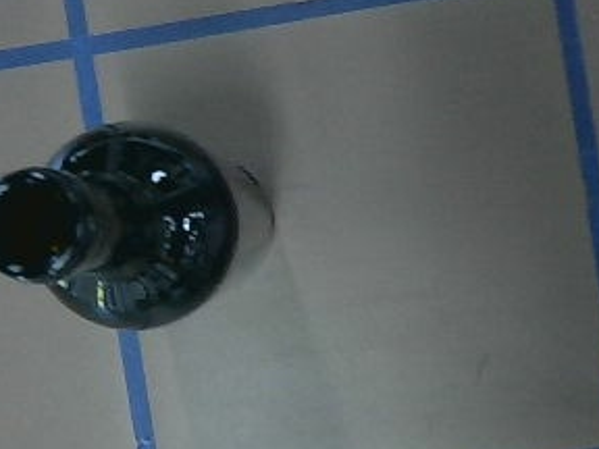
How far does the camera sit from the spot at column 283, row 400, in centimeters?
I'd estimate 46.1 centimeters.
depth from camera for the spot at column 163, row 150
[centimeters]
The depth is 31.0 centimeters.
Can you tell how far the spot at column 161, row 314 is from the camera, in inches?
It's about 12.4 inches away.
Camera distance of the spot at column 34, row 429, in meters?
About 0.470 meters.
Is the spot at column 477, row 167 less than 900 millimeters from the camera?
yes
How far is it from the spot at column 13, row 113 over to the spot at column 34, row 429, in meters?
About 0.153 meters.
